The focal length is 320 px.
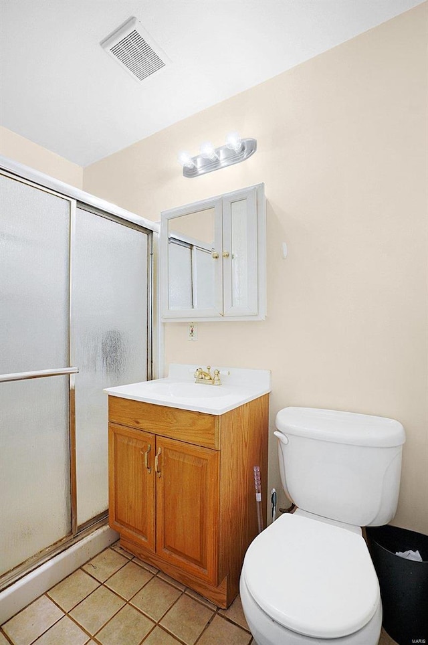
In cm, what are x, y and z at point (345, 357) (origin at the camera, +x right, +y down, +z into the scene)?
(62, 17, 149)

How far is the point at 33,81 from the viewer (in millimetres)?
1739

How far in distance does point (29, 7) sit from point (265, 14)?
1022 millimetres

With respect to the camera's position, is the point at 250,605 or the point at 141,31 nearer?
the point at 250,605

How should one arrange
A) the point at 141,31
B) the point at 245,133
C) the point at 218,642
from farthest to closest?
the point at 245,133, the point at 141,31, the point at 218,642

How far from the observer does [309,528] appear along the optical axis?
113 cm

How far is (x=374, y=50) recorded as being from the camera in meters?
1.45

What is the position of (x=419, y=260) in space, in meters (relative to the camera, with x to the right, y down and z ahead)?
(0.87, -0.26, 1.33)

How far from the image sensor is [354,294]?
4.83 feet

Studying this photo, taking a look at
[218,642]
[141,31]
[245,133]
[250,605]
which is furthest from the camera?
[245,133]

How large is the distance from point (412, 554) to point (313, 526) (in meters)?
0.46

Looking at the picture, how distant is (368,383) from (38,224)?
5.53 ft

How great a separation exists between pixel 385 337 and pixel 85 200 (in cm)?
164

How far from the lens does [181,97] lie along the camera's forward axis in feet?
6.13

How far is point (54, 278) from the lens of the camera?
155cm

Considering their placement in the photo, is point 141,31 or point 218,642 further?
point 141,31

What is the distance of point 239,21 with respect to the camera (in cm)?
143

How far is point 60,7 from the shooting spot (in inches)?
53.8

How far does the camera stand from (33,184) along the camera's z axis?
4.77ft

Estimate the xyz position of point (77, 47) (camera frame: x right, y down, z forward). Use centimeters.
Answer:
(-67, -135, 155)

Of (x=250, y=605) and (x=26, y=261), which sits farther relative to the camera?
(x=26, y=261)

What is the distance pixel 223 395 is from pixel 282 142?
4.50 ft

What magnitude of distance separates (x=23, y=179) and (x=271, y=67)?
137cm
